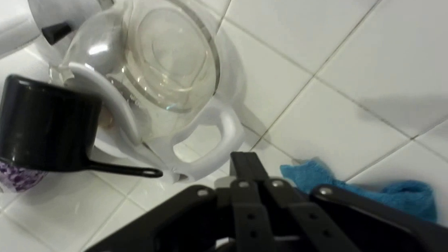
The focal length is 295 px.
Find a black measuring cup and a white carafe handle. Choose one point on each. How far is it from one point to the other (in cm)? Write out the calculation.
Black measuring cup: pixel (46, 128), depth ≈ 20.9 cm
White carafe handle: pixel (228, 136), depth ≈ 32.4 cm
Difference in the image plane ≈ 14.3 cm
Depth difference = 32.4 − 20.9 = 11.5 cm
Total distance = √(difference in the image plane² + depth difference²) = √(14.3² + 11.5²) = 18.4 cm
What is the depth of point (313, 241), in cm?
8.6
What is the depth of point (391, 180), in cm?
32.1
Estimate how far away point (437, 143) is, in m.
0.27
